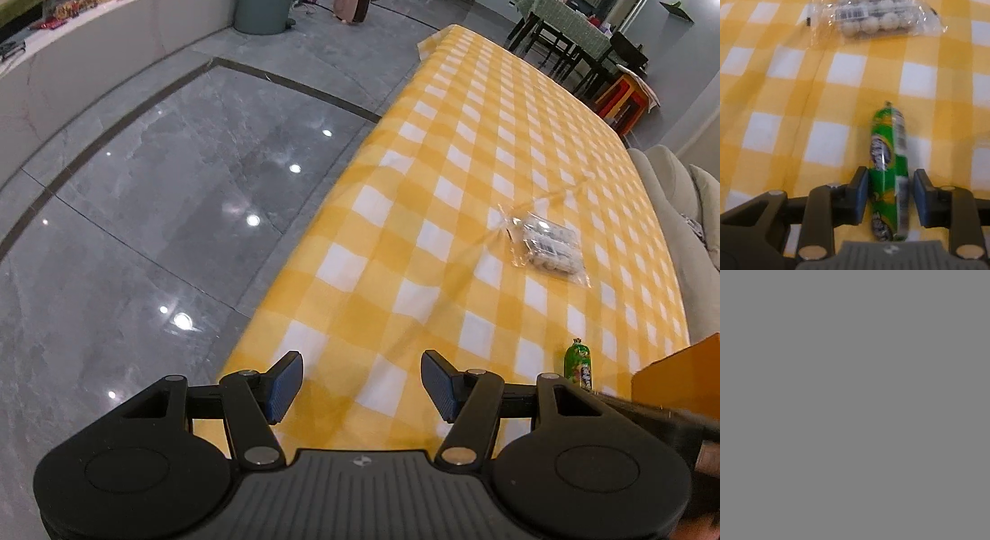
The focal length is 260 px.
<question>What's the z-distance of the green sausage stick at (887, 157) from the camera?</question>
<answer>About 13.2 cm from the camera.</answer>
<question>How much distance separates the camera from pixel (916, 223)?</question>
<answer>Looks like 14.1 cm.</answer>
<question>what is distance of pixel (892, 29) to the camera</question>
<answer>Maybe 20.3 cm.</answer>
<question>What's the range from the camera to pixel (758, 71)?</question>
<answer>It's roughly 21.1 cm from the lens.</answer>
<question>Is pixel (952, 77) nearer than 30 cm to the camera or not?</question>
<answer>Yes</answer>
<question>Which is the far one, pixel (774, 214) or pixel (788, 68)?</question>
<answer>Pixel (788, 68) is further.</answer>
